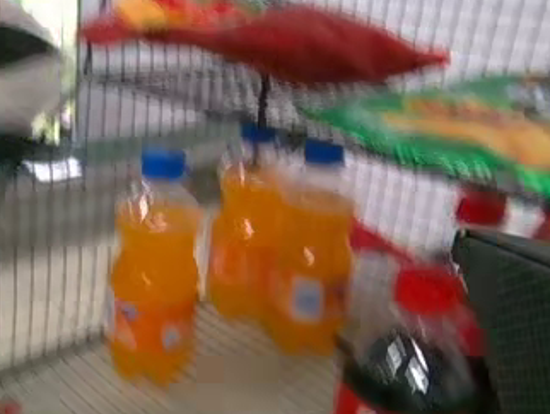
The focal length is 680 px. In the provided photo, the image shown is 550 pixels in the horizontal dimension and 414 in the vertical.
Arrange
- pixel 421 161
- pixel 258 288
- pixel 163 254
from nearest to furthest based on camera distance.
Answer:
pixel 421 161 → pixel 163 254 → pixel 258 288

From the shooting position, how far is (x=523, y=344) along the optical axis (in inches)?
3.61

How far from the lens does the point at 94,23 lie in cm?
35.9

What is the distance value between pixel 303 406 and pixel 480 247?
0.37 m

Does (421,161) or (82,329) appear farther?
(82,329)

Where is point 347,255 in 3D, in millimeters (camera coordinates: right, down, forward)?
(52, 36, 514)

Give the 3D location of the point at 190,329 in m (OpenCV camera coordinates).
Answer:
(-0.057, 0.082, 0.448)

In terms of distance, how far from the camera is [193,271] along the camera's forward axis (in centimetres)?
44.0

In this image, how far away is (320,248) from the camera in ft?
1.64

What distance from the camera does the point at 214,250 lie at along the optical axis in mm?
536

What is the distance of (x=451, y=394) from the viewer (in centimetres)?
31.3

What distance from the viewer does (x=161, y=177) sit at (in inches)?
16.55

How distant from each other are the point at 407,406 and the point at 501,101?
0.15 metres

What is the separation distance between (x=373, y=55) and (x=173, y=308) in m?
0.20

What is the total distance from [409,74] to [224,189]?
20.9 centimetres

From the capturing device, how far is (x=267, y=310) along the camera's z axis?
1.720 ft

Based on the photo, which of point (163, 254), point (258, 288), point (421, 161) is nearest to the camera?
point (421, 161)

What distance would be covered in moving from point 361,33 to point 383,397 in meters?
0.17

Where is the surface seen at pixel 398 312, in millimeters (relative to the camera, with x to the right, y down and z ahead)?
(55, 48, 318)

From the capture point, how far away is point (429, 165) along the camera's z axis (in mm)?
282

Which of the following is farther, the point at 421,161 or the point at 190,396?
the point at 190,396

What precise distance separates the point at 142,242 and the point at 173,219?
2.4 centimetres

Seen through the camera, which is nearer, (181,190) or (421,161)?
(421,161)
